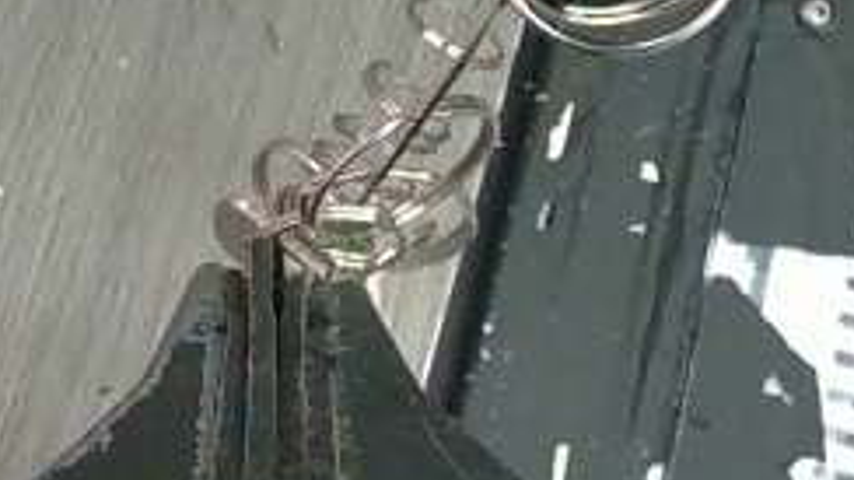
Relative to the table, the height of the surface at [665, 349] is 0.0 cm.
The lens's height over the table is 37.4 cm.
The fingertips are 22.5 cm off the table.
